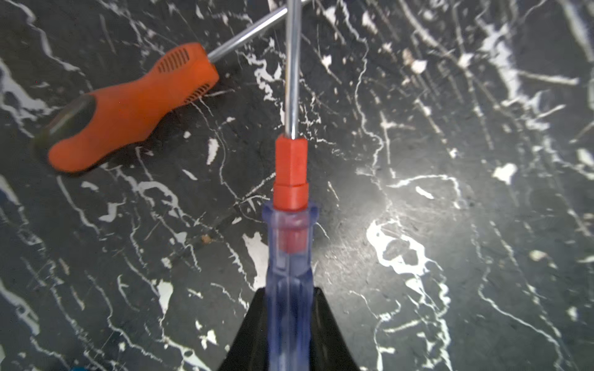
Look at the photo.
(1) which of the spot at pixel (x=84, y=287) and the spot at pixel (x=322, y=120) does the camera see from farther away
Solution: spot at pixel (x=84, y=287)
(2) Compute the depth of the spot at pixel (x=377, y=231) in camera coordinates. (in inches) Leave out the unit.
Solution: 4.9
(3) What is the true 3D distance from the spot at pixel (x=322, y=120) to the spot at pixel (x=377, y=231) (inches)? Leave out the unit.
Solution: 2.8
(4) is the spot at pixel (x=216, y=131) closer than 10 inches to the camera
Solution: yep
(5) In terms of distance from the camera, does the spot at pixel (x=408, y=34) exceed the spot at pixel (x=406, y=354)?
Solution: nope
